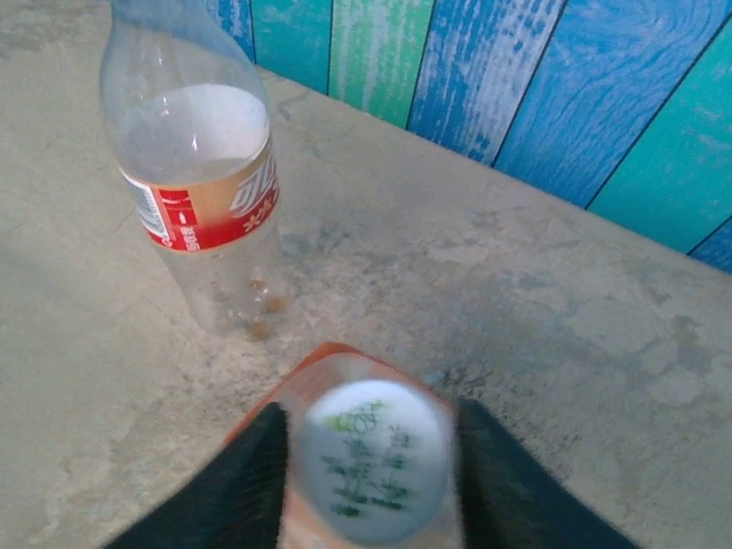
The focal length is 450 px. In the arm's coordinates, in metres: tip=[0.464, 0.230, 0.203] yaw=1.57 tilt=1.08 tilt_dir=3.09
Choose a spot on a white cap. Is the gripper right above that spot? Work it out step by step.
White cap: pixel (368, 463)
Going straight down, the gripper lands at: (372, 427)
Error right in the picture ≈ 0.000 m
Error up in the picture ≈ -0.007 m
Picture right, in the arm's axes = (cos(yaw), sin(yaw)) = (cos(1.57), sin(1.57)) = (0.001, 1.000)
Picture up, in the arm's axes = (-sin(yaw), cos(yaw)) = (-1.000, 0.001)
Move = error right × picture right + error up × picture up = 0.000 × (0.001, 1.000) + (-0.007) × (-1.000, 0.001) = (0.007, 0.000) m
Target = tip + move = (0.464, 0.230) + (0.007, 0.000) = (0.471, 0.230) m
Length of the move = √(0.007² + 0.000²) = 0.007 m
Lined up (within 0.02 m)? 0.007 < 0.02, so yes
